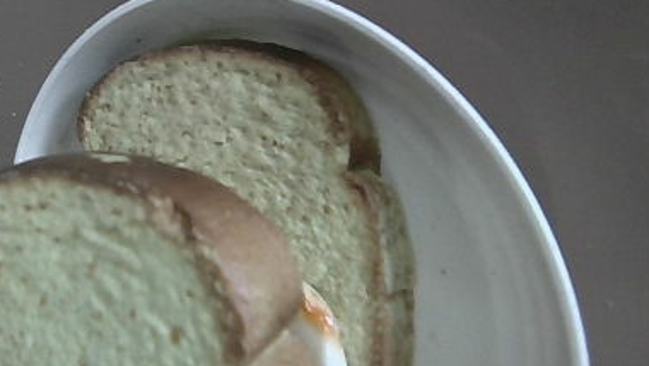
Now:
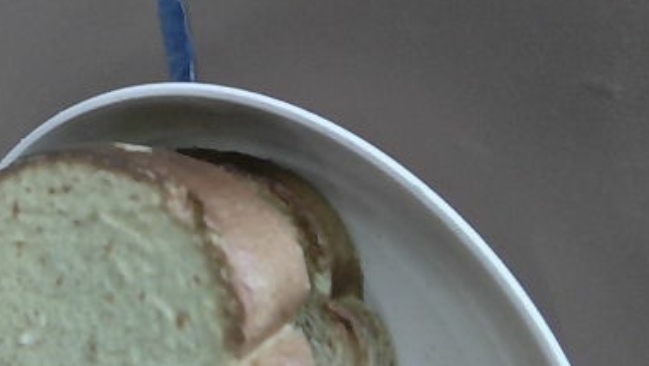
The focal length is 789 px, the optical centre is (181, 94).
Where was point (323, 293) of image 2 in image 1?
[342, 163]
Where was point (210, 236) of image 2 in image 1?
moved
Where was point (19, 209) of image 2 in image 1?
moved
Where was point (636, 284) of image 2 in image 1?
[618, 162]
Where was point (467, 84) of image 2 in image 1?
out of view
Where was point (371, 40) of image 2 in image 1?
out of view
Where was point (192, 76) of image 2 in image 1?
out of view
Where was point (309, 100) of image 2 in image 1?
out of view
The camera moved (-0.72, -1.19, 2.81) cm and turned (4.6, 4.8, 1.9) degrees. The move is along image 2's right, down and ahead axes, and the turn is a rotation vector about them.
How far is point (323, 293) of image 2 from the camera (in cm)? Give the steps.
Same point in image 1: (342, 163)
Lens distortion: small
Corrected for the turn = (342, 163) rotated by (-4.6, -4.8, -1.9) degrees = (279, 222)
Shift in y = 222 - 293 = -71 px
Pixels from centre = 222 - 94 = 128 px
Depth = (focal length · move down - pixels from centre · move ahead) / shift = (789 · (-1.19) - 128 · 2.81) / (-71) = (-938.91 - 359.68) / (-71) = -1298.59 / (-71) = 18.3 cm
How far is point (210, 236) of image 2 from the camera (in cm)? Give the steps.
Same point in image 1: it moved, so can't triangulate
Estimated depth ≈ 14.8 cm
